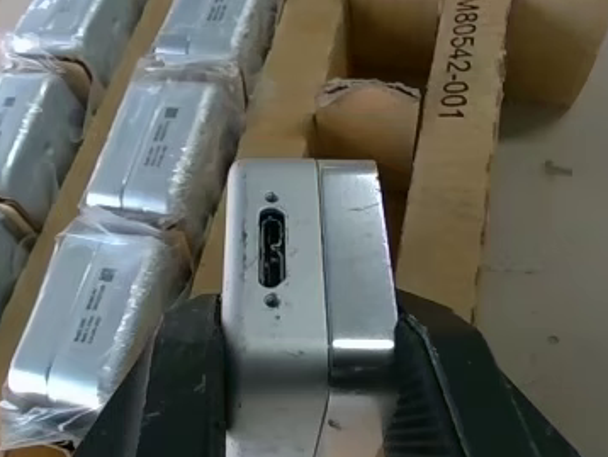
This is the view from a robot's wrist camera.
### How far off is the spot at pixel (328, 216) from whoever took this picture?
0.092m or so.

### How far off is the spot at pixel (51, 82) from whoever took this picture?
0.169m or so.

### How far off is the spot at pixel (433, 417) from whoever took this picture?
0.069m or so.

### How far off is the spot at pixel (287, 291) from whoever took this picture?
0.084m or so.

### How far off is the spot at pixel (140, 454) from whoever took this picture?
0.062m or so.

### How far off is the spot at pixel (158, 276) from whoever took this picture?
0.136m or so.

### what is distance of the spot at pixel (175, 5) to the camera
That's 0.181m.

